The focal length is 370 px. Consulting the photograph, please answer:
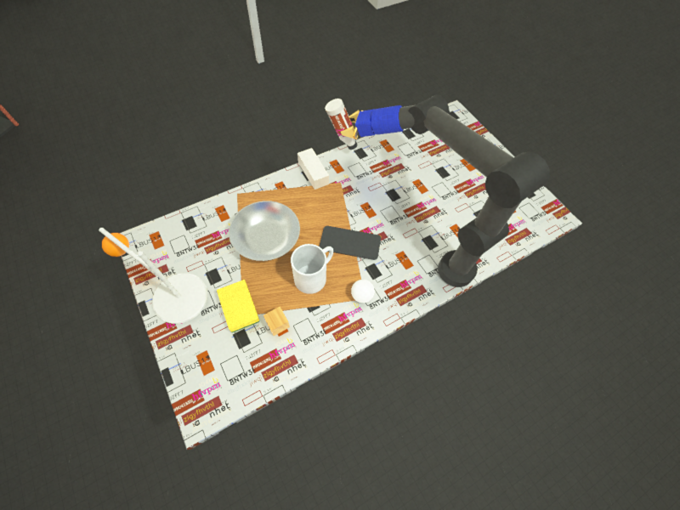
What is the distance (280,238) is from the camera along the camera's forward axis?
3.300 feet

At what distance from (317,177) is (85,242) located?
48.51 inches

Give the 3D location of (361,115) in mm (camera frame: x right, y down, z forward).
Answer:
(60, -387, 1030)

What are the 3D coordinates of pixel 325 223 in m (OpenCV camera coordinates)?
(-0.042, -0.087, 1.039)

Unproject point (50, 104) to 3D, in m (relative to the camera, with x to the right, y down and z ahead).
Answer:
(-1.596, -0.832, 2.052)

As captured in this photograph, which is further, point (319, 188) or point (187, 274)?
point (319, 188)

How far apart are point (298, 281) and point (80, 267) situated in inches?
48.72

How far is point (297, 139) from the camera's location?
2.00 metres

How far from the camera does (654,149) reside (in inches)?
81.80

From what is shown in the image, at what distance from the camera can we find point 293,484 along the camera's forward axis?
49.41 inches

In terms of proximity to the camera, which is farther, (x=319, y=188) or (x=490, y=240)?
(x=319, y=188)

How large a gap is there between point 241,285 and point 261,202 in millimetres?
239

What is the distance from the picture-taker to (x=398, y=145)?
1.19 metres

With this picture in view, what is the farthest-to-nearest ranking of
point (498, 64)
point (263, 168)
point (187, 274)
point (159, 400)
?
1. point (498, 64)
2. point (263, 168)
3. point (159, 400)
4. point (187, 274)

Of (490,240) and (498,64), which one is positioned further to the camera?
(498,64)

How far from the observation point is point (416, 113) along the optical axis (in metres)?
0.94

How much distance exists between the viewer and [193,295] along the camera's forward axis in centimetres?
91.1

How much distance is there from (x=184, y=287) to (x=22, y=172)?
1.56 m

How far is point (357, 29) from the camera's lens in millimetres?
2499

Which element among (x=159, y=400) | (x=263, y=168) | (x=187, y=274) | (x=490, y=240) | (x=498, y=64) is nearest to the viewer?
(x=490, y=240)

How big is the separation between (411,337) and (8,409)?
1.50 m

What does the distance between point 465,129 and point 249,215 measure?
22.85 inches

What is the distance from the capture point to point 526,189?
2.076ft
